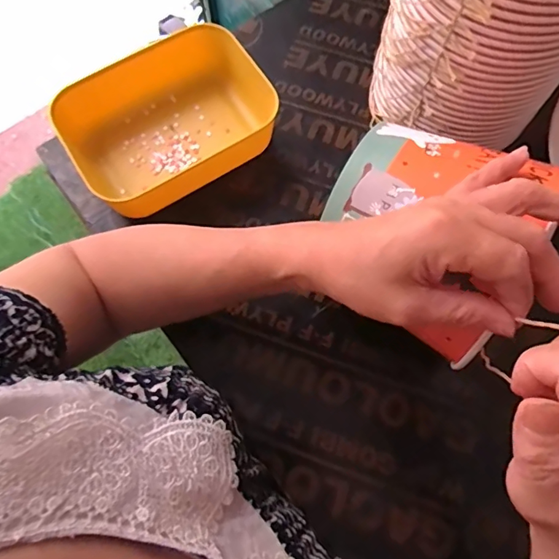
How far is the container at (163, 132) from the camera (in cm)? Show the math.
Opposite edges: (75, 168), (259, 67)
Physical span ≈ 20.6 cm
Span in pixels = sqrt((259 - 75)^2 + (168 - 67)^2) = 210 px
Focal length ≈ 460 px
Depth = focal length * physical span / span in pixels = 460 * 20.6 / 210 = 45.1 cm
